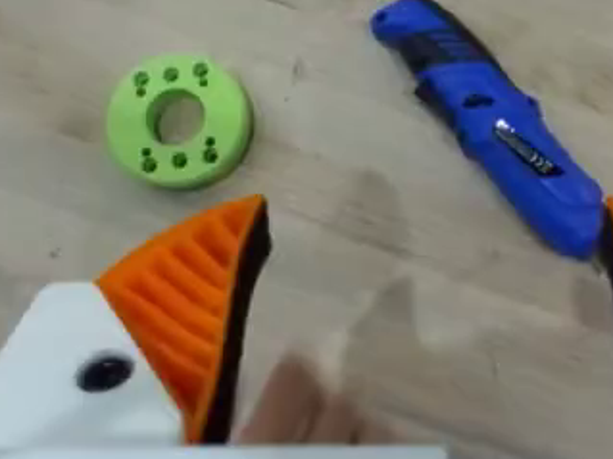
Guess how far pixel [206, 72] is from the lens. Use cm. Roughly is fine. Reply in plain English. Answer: Pixel [206, 72] lies at roughly 47 cm from the camera.
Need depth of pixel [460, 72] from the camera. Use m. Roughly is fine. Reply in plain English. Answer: The distance between the lens and pixel [460, 72] is 0.43 m.
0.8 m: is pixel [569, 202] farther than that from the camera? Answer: No.
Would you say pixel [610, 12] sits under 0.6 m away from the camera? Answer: Yes.
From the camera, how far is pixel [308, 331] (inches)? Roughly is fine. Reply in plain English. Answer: Looking through the camera, pixel [308, 331] is about 19 in away.
